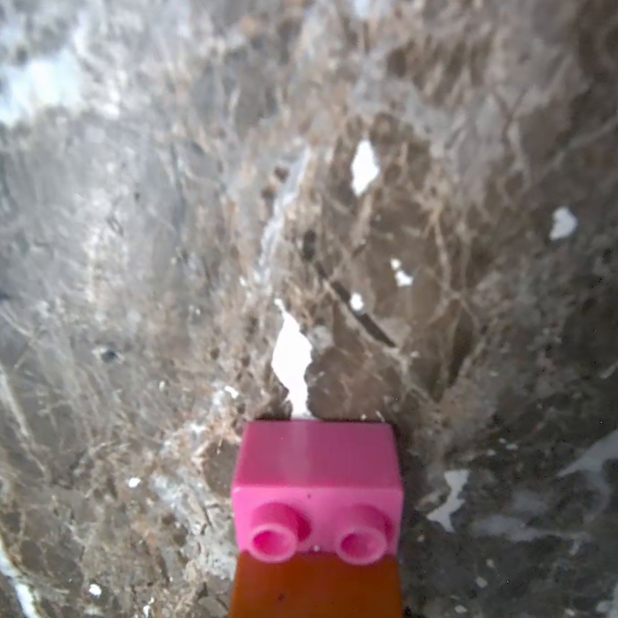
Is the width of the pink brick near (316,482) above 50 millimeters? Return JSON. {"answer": false}
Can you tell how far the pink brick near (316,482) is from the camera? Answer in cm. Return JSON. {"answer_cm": 8.8}
